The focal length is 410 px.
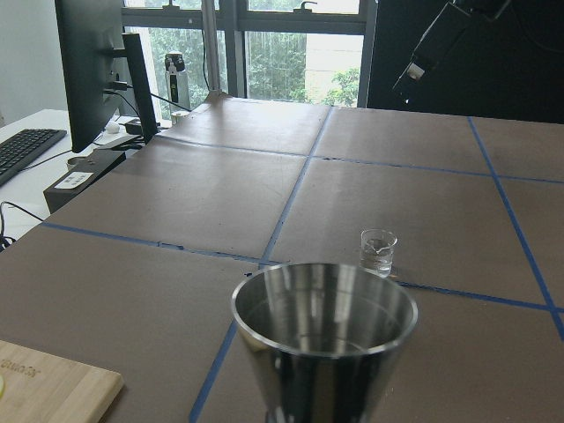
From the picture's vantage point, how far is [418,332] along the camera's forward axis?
50.7 centimetres

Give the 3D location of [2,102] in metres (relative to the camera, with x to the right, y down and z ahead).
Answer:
(-1.404, -0.557, 2.041)

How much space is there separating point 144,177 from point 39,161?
50.3cm

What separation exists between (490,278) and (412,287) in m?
0.12

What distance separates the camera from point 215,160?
0.93 m

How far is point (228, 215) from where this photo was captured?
73.4 cm

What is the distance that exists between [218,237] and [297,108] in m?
0.70

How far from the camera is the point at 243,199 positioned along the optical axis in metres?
0.78

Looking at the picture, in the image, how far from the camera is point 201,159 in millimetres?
934

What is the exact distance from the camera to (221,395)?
0.43m

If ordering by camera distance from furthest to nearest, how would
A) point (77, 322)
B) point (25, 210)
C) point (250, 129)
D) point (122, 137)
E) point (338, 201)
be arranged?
point (122, 137)
point (250, 129)
point (25, 210)
point (338, 201)
point (77, 322)

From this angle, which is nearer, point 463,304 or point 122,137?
point 463,304

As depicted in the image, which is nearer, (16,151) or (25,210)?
(25,210)

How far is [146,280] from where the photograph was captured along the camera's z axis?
58.4cm

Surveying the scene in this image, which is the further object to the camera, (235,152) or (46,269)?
(235,152)

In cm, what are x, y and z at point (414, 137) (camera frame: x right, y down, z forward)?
(34.2, -19.7, 106.2)

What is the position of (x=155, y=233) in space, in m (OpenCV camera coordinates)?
(-0.212, 0.034, 0.684)

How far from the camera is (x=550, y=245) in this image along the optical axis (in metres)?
0.66

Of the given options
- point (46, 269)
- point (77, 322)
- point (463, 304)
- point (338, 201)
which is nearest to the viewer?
point (77, 322)

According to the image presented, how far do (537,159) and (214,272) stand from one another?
80.3cm

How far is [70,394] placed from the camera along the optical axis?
41.0 cm

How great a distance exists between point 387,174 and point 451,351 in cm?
47.1

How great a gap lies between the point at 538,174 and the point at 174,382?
2.752 feet
